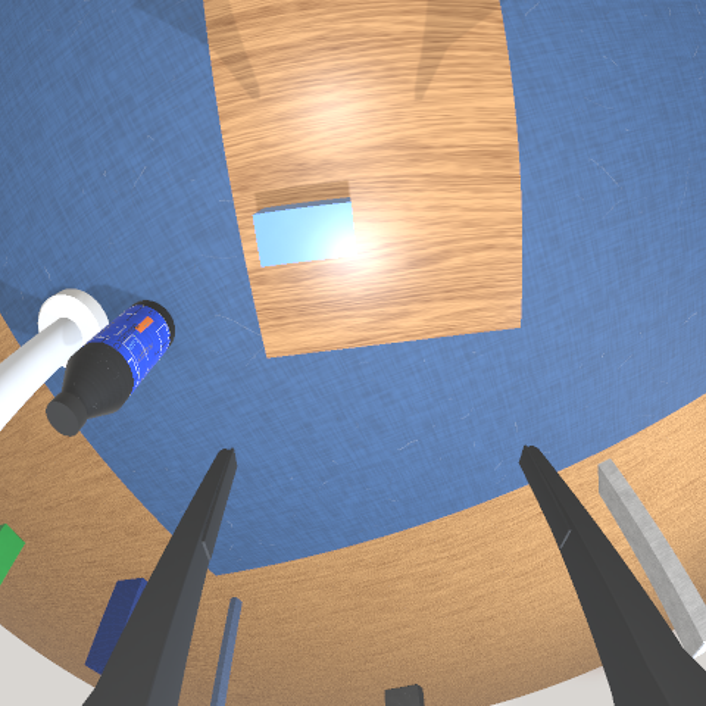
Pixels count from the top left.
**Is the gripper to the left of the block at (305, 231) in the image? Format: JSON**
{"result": false}

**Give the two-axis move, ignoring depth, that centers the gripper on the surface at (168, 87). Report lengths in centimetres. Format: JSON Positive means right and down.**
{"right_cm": -16.3, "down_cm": -14.6}

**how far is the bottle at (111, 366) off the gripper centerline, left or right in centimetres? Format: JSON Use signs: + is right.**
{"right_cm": -18.5}

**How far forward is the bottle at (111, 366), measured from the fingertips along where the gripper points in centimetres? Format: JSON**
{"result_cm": 17.4}

